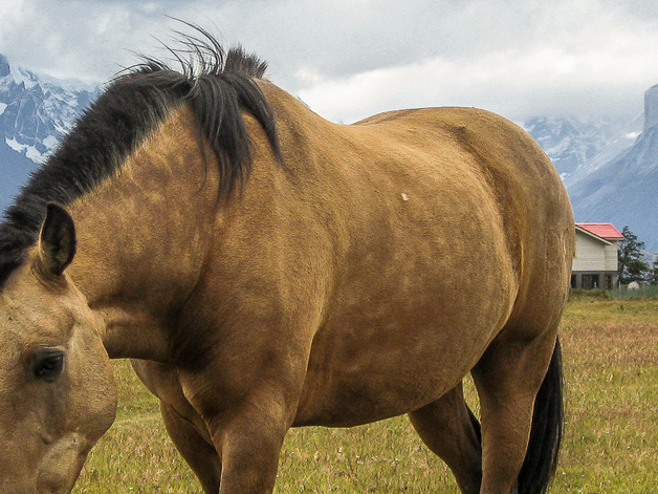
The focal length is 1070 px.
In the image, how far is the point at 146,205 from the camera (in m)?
4.45

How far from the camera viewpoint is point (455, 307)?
5.49 metres

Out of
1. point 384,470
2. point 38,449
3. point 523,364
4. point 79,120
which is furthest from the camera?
point 384,470

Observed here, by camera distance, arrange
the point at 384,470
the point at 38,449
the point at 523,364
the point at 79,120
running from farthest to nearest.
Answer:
the point at 384,470
the point at 523,364
the point at 79,120
the point at 38,449

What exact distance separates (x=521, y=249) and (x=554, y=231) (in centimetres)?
51

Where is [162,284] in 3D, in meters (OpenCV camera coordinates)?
(-0.66, 0.16, 4.45)

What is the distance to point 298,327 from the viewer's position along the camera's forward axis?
459cm

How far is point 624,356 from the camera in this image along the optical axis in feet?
77.8

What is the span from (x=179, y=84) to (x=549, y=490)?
7.17 m

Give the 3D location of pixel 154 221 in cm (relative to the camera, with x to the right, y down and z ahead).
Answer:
(-69, -10, 443)

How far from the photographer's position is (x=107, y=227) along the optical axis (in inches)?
171

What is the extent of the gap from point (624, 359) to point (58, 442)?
2049 cm

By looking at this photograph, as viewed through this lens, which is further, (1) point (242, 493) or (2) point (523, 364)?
(2) point (523, 364)

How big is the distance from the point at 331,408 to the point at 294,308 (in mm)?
819

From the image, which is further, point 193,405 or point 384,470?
point 384,470

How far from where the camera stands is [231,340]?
14.6ft

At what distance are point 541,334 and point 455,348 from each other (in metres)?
1.46

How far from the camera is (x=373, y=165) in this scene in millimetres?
5445

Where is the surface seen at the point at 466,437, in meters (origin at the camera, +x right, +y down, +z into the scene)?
(0.89, 1.24, 6.82)

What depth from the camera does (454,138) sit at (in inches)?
266

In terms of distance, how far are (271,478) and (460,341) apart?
4.79 feet

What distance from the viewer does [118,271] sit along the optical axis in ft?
14.2

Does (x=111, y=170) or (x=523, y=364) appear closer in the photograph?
(x=111, y=170)
